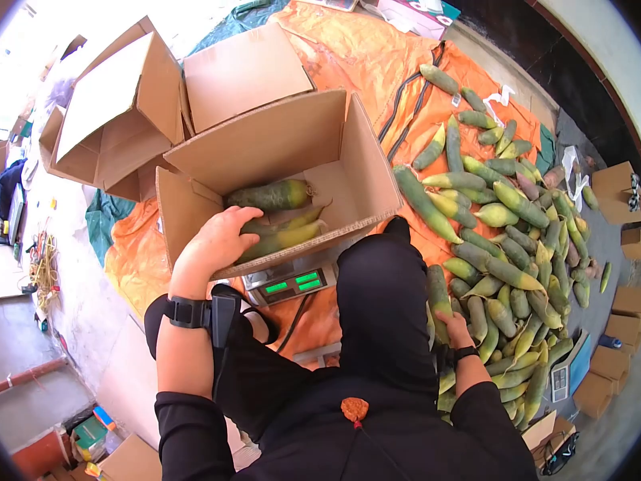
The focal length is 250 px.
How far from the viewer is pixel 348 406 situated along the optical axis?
0.849ft

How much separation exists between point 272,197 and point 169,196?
0.24 meters

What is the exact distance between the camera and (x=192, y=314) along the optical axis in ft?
0.84

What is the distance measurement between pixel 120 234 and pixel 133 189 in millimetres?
172

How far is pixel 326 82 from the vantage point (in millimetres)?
763

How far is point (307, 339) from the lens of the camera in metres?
0.73

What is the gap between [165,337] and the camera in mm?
246

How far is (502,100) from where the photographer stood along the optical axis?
743mm

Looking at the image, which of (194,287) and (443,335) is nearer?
(194,287)

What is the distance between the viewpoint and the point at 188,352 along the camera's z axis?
0.25 metres

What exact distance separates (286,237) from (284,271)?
0.13 metres

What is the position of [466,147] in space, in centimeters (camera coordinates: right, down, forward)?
(52.7, -33.4, 73.5)

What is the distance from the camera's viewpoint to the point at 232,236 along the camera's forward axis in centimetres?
30.6

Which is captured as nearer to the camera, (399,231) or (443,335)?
(443,335)

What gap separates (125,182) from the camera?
64.6 centimetres

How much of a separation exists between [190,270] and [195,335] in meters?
0.08

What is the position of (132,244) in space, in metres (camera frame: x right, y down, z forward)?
(-0.695, 0.015, 0.723)

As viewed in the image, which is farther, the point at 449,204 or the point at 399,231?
the point at 399,231

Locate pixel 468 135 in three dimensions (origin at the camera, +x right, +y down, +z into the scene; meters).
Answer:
(0.548, -0.387, 0.736)

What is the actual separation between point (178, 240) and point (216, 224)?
0.373ft

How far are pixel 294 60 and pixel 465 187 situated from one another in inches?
25.86
